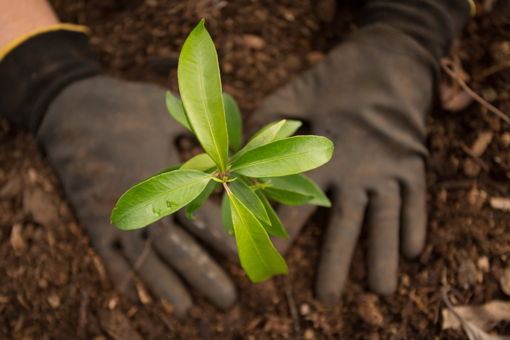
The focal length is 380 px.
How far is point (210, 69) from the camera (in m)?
0.211
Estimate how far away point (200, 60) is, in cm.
21.1
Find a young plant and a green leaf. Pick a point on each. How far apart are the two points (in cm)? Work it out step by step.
Young plant: at (227, 172), depth ≈ 22.8 cm
Green leaf: at (203, 94), depth ≈ 21.4 cm
Offset across the image ≈ 4.6 cm
Depth offset = 22.8 − 21.4 = 1.4 cm
Distance = √(offset across the image² + depth offset²) = √(4.6² + 1.4²) = 4.8 cm
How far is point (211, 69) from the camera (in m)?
0.211
